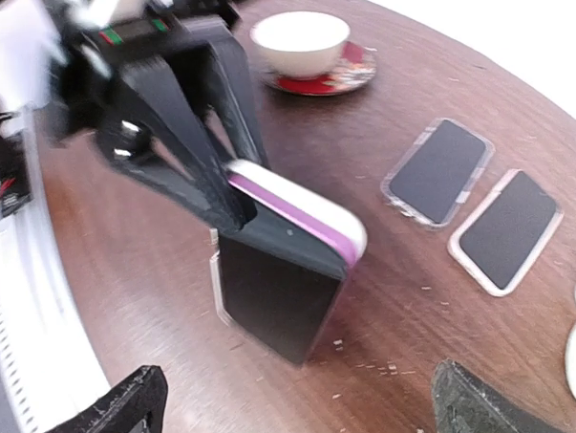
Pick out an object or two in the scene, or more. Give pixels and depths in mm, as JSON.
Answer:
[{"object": "red saucer", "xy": [307, 86], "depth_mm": 387}]

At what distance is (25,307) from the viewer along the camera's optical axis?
26.9 cm

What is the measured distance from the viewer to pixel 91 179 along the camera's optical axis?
356 mm

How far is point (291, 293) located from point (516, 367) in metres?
0.227

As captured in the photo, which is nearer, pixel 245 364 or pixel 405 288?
pixel 245 364

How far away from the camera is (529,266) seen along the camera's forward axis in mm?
257

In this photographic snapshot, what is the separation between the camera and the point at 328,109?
15.10 inches

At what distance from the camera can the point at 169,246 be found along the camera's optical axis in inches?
11.79

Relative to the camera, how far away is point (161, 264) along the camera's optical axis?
290 millimetres

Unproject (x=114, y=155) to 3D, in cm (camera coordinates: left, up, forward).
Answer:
(8.5, 3.0, 14.1)

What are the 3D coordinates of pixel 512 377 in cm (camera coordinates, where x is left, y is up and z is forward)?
(-19.3, -13.9, 20.8)

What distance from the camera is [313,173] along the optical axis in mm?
332

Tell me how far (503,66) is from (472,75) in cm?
9.9

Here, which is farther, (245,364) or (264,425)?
(245,364)

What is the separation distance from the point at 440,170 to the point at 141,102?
30.9 cm

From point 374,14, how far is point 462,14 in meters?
0.171

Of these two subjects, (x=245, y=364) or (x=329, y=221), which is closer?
(x=329, y=221)

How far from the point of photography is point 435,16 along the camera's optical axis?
19.96 inches
